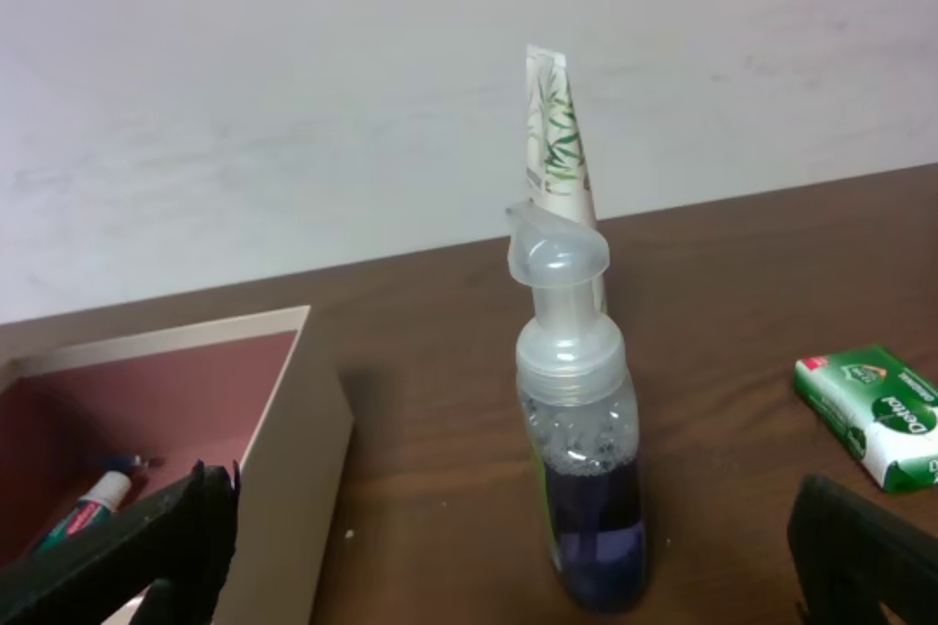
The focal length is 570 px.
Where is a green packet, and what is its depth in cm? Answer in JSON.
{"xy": [919, 441], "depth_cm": 27.2}
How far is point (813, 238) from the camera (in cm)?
52.2
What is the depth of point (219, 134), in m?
0.521
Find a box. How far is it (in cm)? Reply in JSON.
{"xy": [216, 391], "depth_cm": 35.0}
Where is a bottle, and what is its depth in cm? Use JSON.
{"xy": [572, 367], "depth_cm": 19.5}
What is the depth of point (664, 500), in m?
0.298
